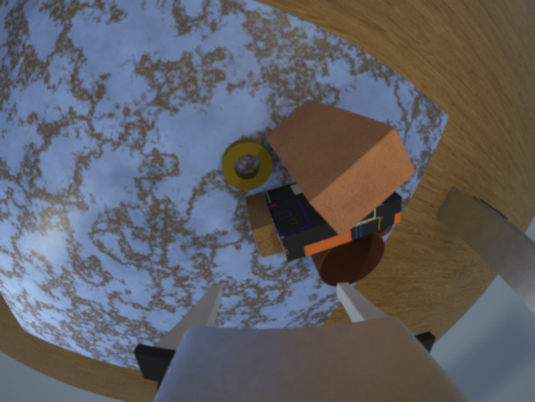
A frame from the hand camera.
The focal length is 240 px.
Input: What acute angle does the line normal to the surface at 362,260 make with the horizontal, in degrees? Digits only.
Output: 2
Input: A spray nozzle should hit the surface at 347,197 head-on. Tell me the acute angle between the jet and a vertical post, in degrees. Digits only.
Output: 0
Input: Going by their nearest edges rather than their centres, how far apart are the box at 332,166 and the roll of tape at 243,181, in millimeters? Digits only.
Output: 8
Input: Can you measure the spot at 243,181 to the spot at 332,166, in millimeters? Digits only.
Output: 157
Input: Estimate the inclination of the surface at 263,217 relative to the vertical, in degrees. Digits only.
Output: 0
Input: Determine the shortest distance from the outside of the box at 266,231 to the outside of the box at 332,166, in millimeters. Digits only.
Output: 53
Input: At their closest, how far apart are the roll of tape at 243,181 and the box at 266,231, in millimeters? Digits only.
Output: 16
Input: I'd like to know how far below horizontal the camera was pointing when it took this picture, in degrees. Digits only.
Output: 60
